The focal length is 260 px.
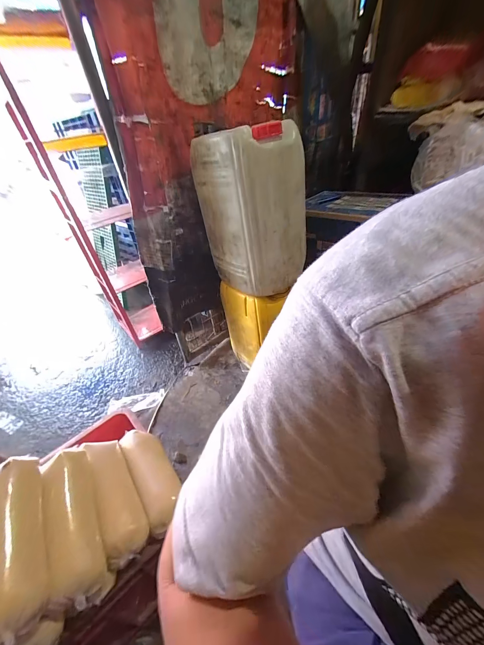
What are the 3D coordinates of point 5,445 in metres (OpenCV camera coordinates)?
(-0.968, 0.506, 1.062)

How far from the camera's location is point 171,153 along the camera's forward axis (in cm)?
78.0

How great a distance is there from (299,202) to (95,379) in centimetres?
124.3

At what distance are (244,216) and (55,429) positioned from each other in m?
1.160

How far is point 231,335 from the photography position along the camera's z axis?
1.074 metres

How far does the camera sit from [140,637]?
57.0cm

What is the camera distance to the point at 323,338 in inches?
4.48

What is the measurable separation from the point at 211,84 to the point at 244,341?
777 millimetres

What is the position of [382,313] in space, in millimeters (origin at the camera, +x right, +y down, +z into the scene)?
(53, -4, 97)

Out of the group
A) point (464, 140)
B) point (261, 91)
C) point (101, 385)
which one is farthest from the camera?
point (101, 385)

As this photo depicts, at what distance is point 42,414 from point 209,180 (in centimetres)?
123.0

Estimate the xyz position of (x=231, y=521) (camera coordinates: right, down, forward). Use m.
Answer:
(-0.006, 0.110, 0.143)

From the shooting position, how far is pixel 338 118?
112.3 cm

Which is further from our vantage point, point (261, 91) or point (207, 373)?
point (207, 373)

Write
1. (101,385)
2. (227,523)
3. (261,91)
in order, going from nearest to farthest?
(227,523), (261,91), (101,385)

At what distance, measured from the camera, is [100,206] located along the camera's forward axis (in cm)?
162.5

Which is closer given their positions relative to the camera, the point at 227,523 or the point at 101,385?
the point at 227,523

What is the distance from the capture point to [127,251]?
1.868 meters

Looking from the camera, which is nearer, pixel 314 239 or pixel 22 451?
pixel 314 239

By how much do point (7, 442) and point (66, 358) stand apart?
19.20 inches

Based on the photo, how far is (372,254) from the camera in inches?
4.40

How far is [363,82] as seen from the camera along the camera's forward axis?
1.187 metres

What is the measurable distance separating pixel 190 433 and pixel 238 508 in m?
0.866
